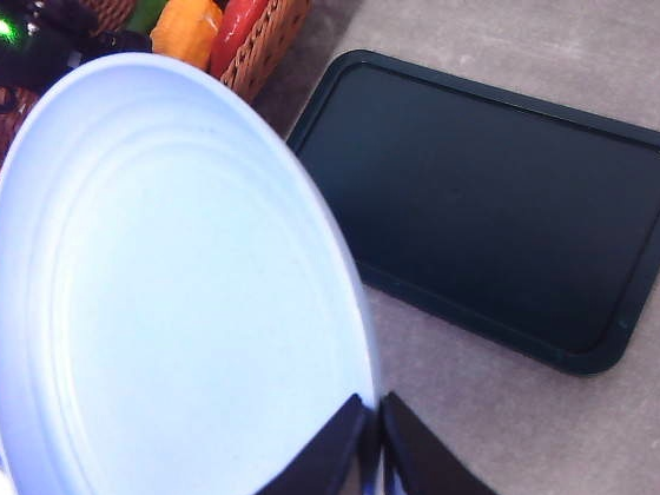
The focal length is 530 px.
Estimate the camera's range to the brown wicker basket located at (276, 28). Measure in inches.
Maybe 14.7 inches.

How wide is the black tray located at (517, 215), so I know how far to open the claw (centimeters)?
Approximately 16.2 centimeters.

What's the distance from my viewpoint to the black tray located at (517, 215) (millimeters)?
Approximately 342 millimeters.

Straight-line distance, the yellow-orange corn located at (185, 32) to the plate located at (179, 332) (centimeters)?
About 30.5 centimeters, straight-line.

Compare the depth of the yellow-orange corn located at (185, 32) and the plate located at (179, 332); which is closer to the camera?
Going with the plate.

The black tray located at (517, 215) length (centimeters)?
Around 26.5 centimeters, longest side.

